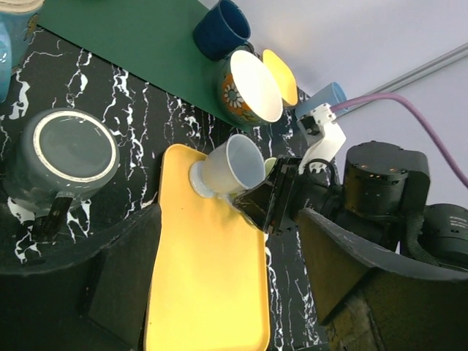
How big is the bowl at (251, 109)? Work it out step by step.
Physical size ≈ 13.7 cm
Opposite edges: (229, 57), (265, 124)
Size in pixels = √((265 − 229)² + (124 − 57)²) = 76 px
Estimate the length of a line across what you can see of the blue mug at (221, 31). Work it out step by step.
Physical size ≈ 8.4 cm
Opposite edges: (205, 15), (237, 47)
Size in pixels = √((237 − 205)² + (47 − 15)²) = 45 px
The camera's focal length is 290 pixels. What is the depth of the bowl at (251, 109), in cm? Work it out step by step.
Depth = focal length × physical size / size in pixels = 290 × 13.7 / 76 = 52.3 cm
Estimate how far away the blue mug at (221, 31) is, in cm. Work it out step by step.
Depth = focal length × physical size / size in pixels = 290 × 8.4 / 45 = 54.1 cm
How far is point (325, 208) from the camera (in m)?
0.310
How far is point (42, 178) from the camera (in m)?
0.236
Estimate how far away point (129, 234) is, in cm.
10.2
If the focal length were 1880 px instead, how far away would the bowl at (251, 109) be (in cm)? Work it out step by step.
Depth = focal length × physical size / size in pixels = 1880 × 13.7 / 76 = 338.9 cm
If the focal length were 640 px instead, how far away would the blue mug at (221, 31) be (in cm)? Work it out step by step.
Depth = focal length × physical size / size in pixels = 640 × 8.4 / 45 = 119.5 cm
